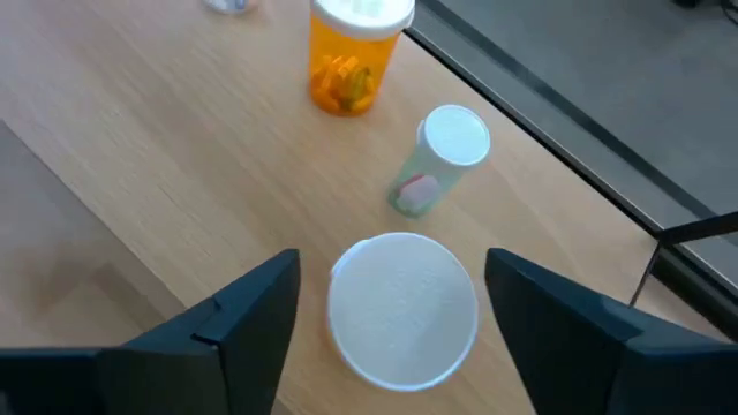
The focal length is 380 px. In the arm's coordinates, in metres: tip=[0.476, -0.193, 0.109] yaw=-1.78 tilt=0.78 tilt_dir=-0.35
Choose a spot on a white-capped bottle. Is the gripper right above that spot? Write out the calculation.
White-capped bottle: pixel (403, 304)
Where the gripper would land: (401, 272)
Offset right in the picture: about 0.001 m
Offset up in the picture: about -0.009 m
Picture right, in the arm's axes = (cos(yaw), sin(yaw)) = (cos(-1.78), sin(-1.78)) = (-0.208, -0.978)
Picture up, in the arm's axes = (-sin(yaw), cos(yaw)) = (0.978, -0.208)
Move = offset right * picture right + offset up * picture up = 0.001 * (-0.208, -0.978) + (-0.009) * (0.978, -0.208) = (-0.009, 0.001) m
Target = tip + move = (0.476, -0.193) + (-0.009, 0.001) = (0.467, -0.192) m
Length of the move = sqrt((-0.009)^2 + 0.001^2) = 0.009 m
Lined up (within 0.02 m)? 0.009 < 0.02, so yes
